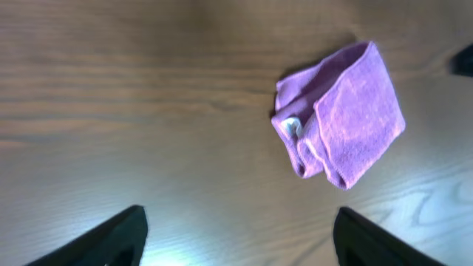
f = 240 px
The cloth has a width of 5.8 in.
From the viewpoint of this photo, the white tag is 10.6 in away.
